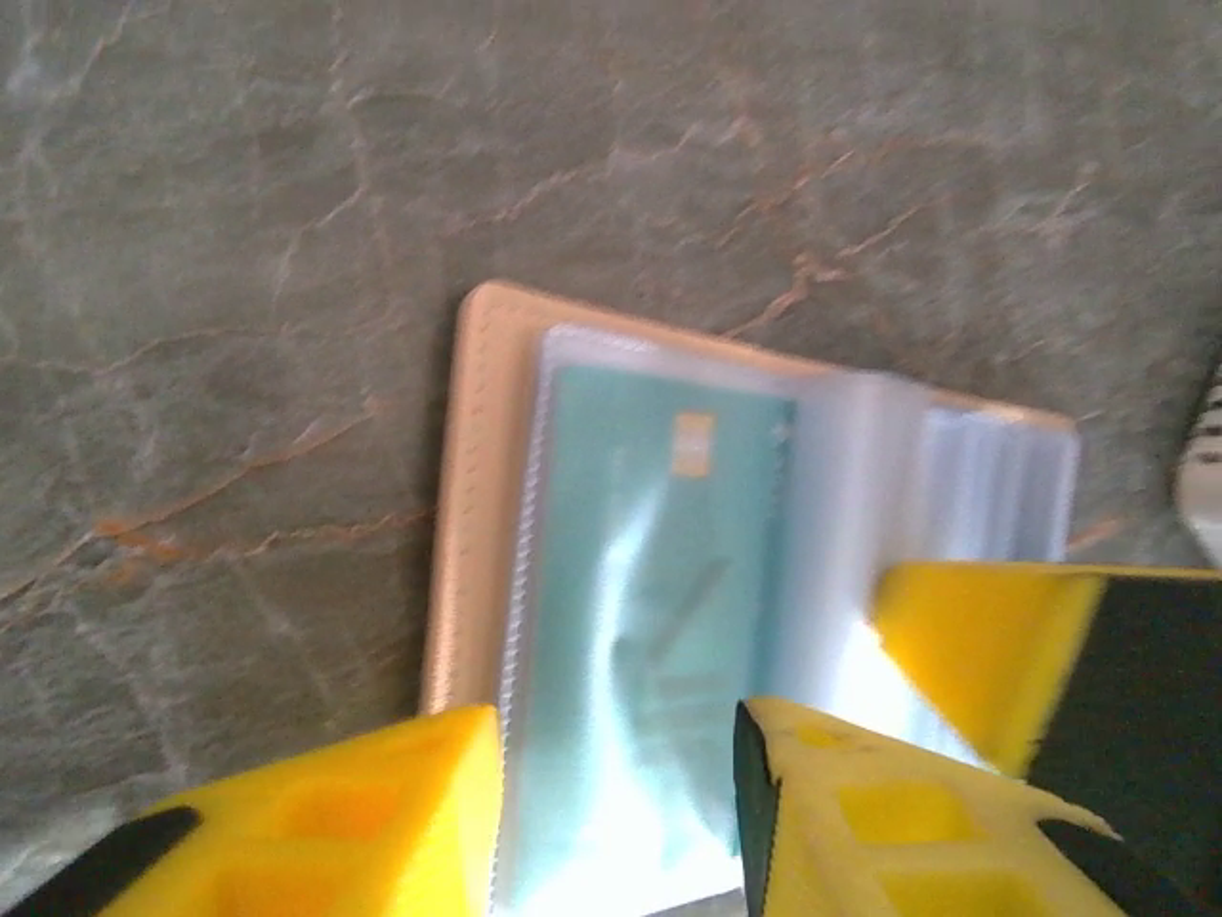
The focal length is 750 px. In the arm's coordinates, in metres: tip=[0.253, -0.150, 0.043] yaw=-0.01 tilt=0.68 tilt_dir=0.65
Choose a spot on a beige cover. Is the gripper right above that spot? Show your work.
Beige cover: at (480, 497)
Spot straight below the gripper: (515, 673)
Gap right in the picture ≈ -0.003 m
Gap up in the picture ≈ 0.028 m
Picture right, in the arm's axes = (cos(yaw), sin(yaw)) = (cos(-0.01), sin(-0.01)) = (1.000, -0.010)
Picture up, in the arm's axes = (-sin(yaw), cos(yaw)) = (0.010, 1.000)
Move = gap right × picture right + gap up × picture up = -0.003 × (1.000, -0.010) + 0.028 × (0.010, 1.000) = (-0.003, 0.028) m
Goal = tip + move = (0.253, -0.150) + (-0.003, 0.028) = (0.250, -0.122) m
Distance to move = √((-0.003)² + 0.028²) = 0.028 m
Lined up (within 0.02 m)? 0.028 ≥ 0.02, so no
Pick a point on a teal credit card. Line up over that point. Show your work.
Teal credit card: at (659, 575)
Spot straight below the gripper: (515, 673)
Gap right in the picture ≈ 0.027 m
Gap up in the picture ≈ 0.013 m
Picture right, in the arm's axes = (cos(yaw), sin(yaw)) = (cos(-0.01), sin(-0.01)) = (1.000, -0.010)
Picture up, in the arm's axes = (-sin(yaw), cos(yaw)) = (0.010, 1.000)
Move = gap right × picture right + gap up × picture up = 0.027 × (1.000, -0.010) + 0.013 × (0.010, 1.000) = (0.027, 0.013) m
Goal = tip + move = (0.253, -0.150) + (0.027, 0.013) = (0.280, -0.137) m
Distance to move = √(0.027² + 0.013²) = 0.030 m
Lined up before the move (within 0.02 m)? 0.030 ≥ 0.02, so no
